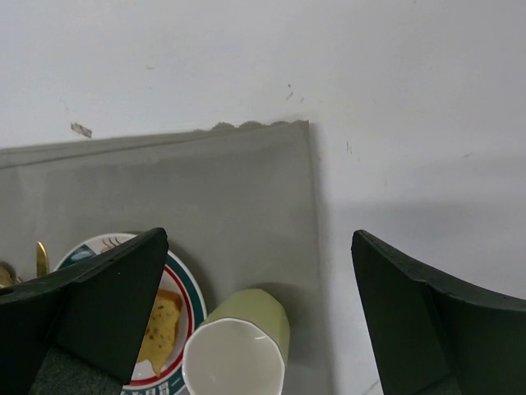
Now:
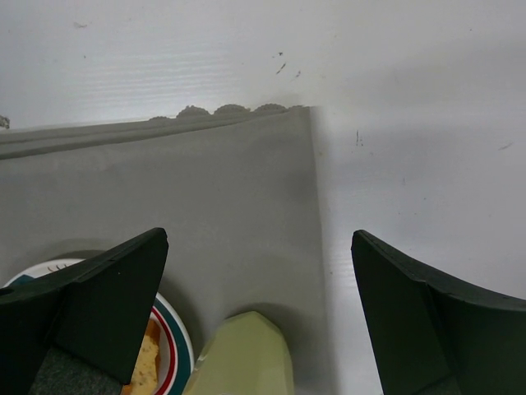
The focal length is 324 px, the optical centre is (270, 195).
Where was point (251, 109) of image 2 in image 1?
[266, 125]
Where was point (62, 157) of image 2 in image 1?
[125, 156]
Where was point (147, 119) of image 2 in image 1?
[190, 131]
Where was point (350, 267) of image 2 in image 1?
[343, 253]
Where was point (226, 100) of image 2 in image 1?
[248, 118]
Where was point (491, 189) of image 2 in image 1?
[460, 189]
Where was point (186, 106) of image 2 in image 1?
[219, 122]
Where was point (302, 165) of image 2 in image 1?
[302, 164]
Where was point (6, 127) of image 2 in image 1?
[88, 136]
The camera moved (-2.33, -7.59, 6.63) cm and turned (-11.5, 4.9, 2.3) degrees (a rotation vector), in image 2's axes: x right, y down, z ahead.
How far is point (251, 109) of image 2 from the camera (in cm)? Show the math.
In image 1: (266, 125)
Lens distortion: small
Without the rotation = (266, 125) rotated by (11.5, -4.9, -2.3) degrees = (232, 53)
Disparity in y = 53 - 109 = -56 px
Pixels from centre = 53 - 195 = -142 px
Depth = (focal length * move down - pixels from centre * move ahead) / disparity = (324 * (-7.59) - (-142) * 6.63) / (-56) = (-2459.16 - (-941.46)) / (-56) = -1517.7 / (-56) = 27.1 cm
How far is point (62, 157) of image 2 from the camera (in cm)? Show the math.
In image 1: (125, 156)
Lens distortion: small
Without the rotation = (125, 156) rotated by (11.5, -4.9, -2.3) degrees = (80, 91)
Disparity in y = 91 - 157 = -66 px
Pixels from centre = 91 - 195 = -104 px
Depth = (focal length * move down - pixels from centre * move ahead) / disparity = (324 * (-7.59) - (-104) * 6.63) / (-66) = (-2459.16 - (-689.52)) / (-66) = -1769.64 / (-66) = 26.8 cm
